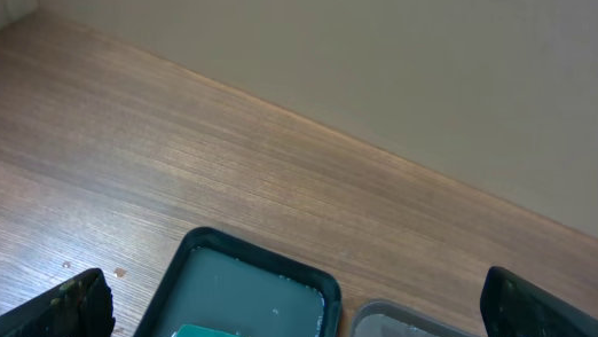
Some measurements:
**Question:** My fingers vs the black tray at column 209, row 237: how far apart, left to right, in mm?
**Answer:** 103 millimeters left.

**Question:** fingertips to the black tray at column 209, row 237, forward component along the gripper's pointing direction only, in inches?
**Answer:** 10.9 inches.

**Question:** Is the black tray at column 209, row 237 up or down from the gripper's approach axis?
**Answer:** Down.

